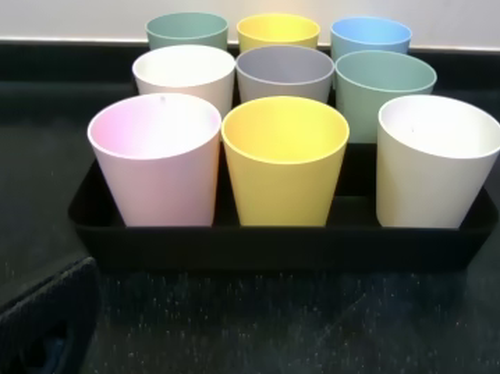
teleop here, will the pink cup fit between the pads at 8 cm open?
Yes.
